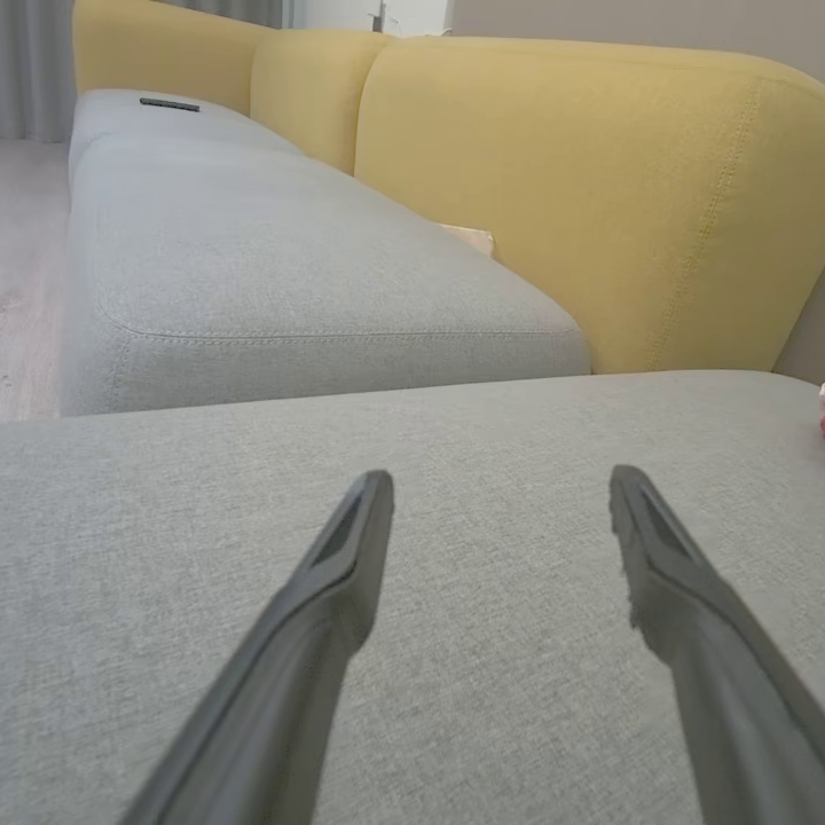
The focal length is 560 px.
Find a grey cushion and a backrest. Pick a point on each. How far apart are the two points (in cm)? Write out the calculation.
Grey cushion: pixel (25, 571), depth ≈ 18.2 cm
Backrest: pixel (647, 164), depth ≈ 68.3 cm
Difference in the image plane ≈ 51.2 cm
Depth difference = 68.3 − 18.2 = 50.1 cm
Total distance = √(difference in the image plane² + depth difference²) = √(51.2² + 50.1²) = 71.6 cm
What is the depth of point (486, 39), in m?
1.048
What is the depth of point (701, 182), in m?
0.636
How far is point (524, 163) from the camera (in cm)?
87.6
